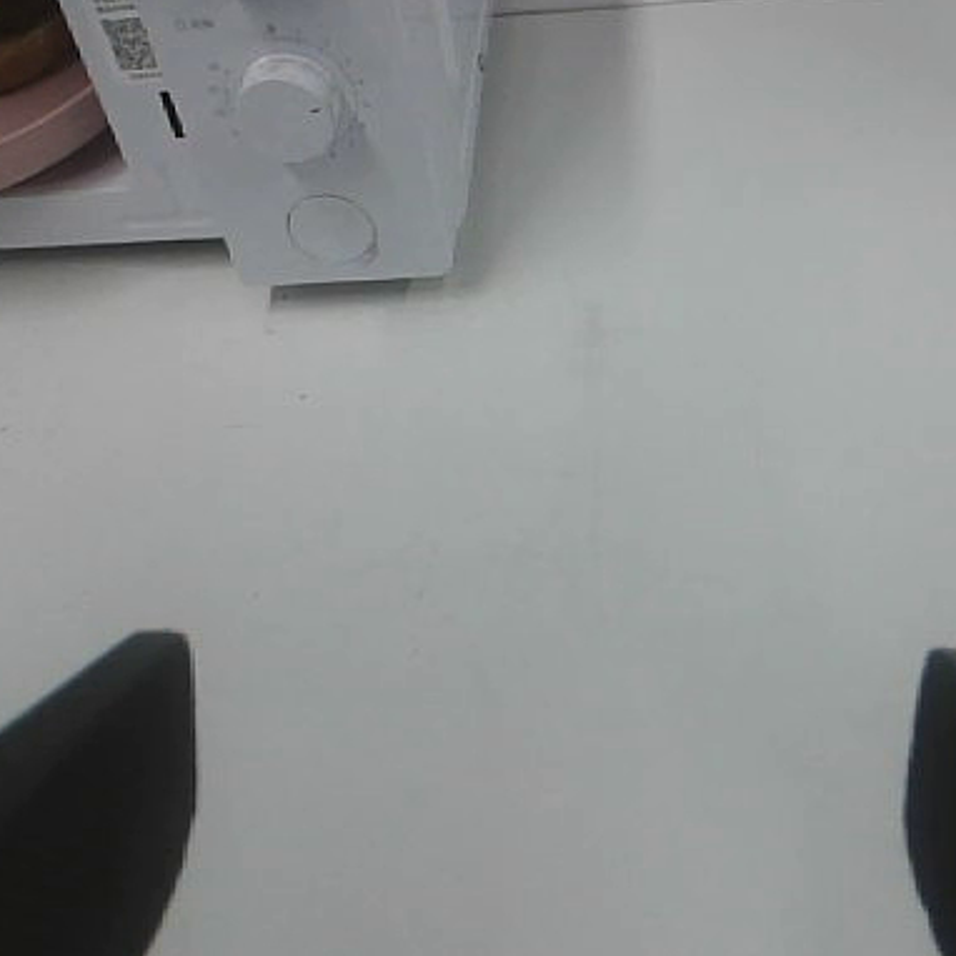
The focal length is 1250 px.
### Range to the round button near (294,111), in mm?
449 millimetres

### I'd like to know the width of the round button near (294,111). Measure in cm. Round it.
4 centimetres

